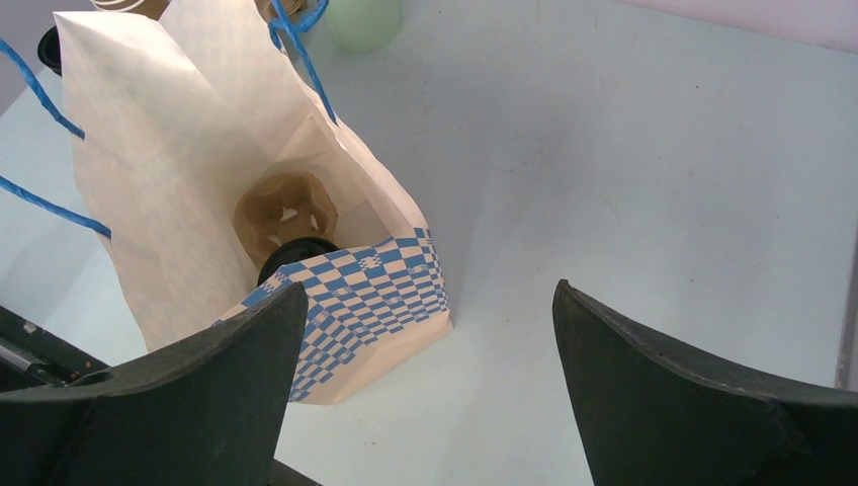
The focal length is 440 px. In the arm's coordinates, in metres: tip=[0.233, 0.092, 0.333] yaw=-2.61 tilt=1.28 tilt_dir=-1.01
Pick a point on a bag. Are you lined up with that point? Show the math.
Bag: pixel (194, 108)
Spot straight below the gripper: (462, 376)
Gap right in the picture ≈ -0.219 m
Gap up in the picture ≈ 0.208 m
Picture right, in the arm's axes = (cos(yaw), sin(yaw)) = (cos(-2.61), sin(-2.61)) = (-0.862, -0.507)
Picture up, in the arm's axes = (-sin(yaw), cos(yaw)) = (0.507, -0.862)
Move = gap right × picture right + gap up × picture up = -0.219 × (-0.862, -0.507) + 0.208 × (0.507, -0.862) = (0.294, -0.068) m
New position = tip + move = (0.233, 0.092) + (0.294, -0.068) = (0.527, 0.024) m
Length of the move = √(0.294² + (-0.068)²) = 0.302 m
Lined up (within 0.02 m)? 0.302 ≥ 0.02, so no
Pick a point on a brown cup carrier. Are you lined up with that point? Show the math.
Brown cup carrier: pixel (284, 210)
Spot straight below the gripper: (462, 376)
Gap right in the picture ≈ -0.210 m
Gap up in the picture ≈ 0.195 m
Picture right, in the arm's axes = (cos(yaw), sin(yaw)) = (cos(-2.61), sin(-2.61)) = (-0.862, -0.507)
Picture up, in the arm's axes = (-sin(yaw), cos(yaw)) = (0.507, -0.862)
Move = gap right × picture right + gap up × picture up = -0.210 × (-0.862, -0.507) + 0.195 × (0.507, -0.862) = (0.280, -0.062) m
New position = tip + move = (0.233, 0.092) + (0.280, -0.062) = (0.513, 0.030) m
Length of the move = √(0.280² + (-0.062)²) = 0.287 m
Lined up (within 0.02 m)? 0.287 ≥ 0.02, so no
